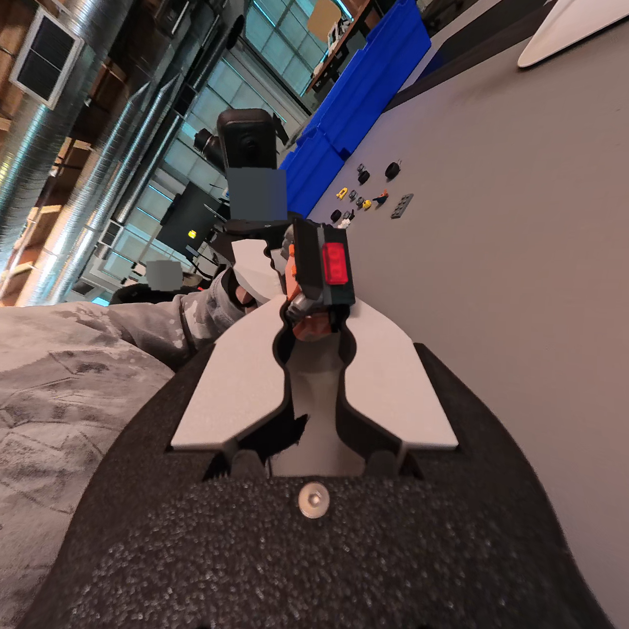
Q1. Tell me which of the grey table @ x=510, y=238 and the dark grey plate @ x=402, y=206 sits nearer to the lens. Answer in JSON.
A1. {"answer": "grey table"}

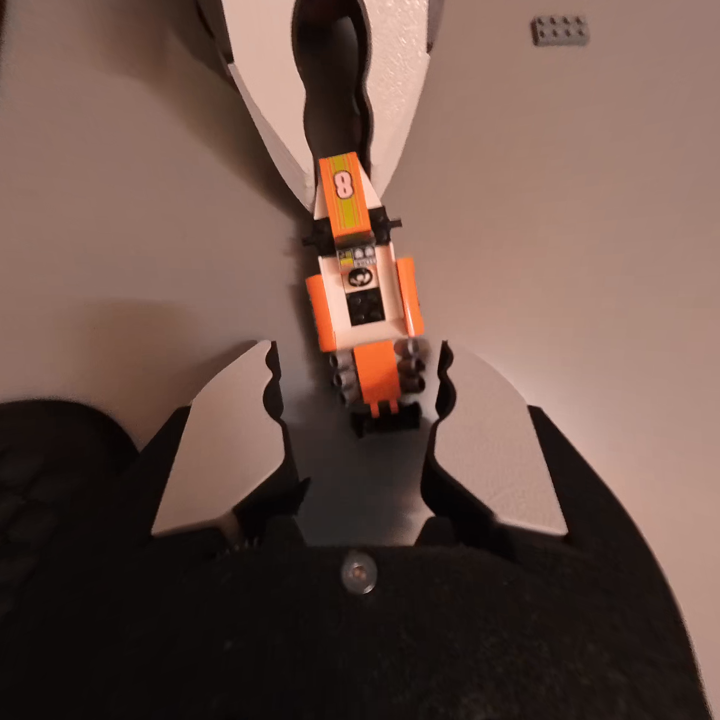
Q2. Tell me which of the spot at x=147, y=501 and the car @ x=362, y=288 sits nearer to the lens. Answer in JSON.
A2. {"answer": "spot at x=147, y=501"}

